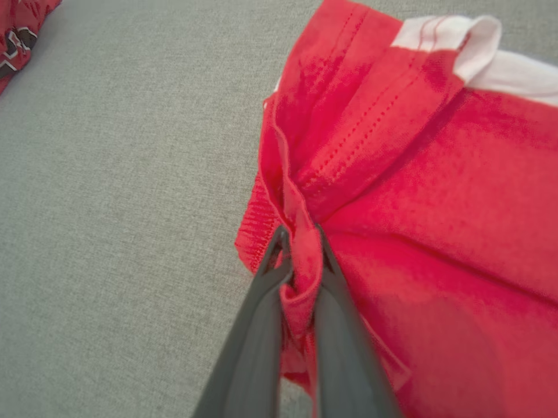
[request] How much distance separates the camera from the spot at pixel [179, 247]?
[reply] roughly 177 millimeters
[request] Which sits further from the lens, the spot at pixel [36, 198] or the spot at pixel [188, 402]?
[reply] the spot at pixel [36, 198]
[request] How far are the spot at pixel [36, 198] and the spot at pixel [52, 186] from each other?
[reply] roughly 19 millimeters
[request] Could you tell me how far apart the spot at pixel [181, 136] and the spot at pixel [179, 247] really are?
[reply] roughly 80 millimeters
